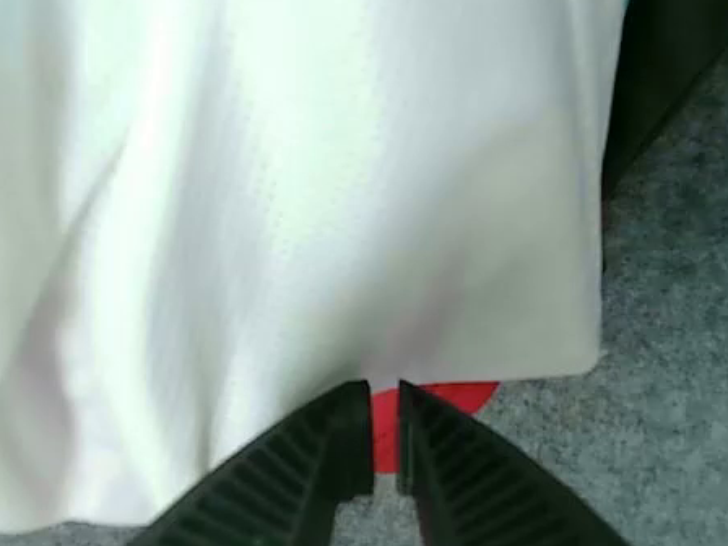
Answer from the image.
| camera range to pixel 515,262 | 111 millimeters |
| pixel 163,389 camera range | 100 millimeters |
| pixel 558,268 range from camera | 114 millimeters |
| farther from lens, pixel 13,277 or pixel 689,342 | pixel 689,342 |
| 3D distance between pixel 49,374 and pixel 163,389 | 14 millimeters |
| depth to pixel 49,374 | 95 millimeters |
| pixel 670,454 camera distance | 171 millimeters |
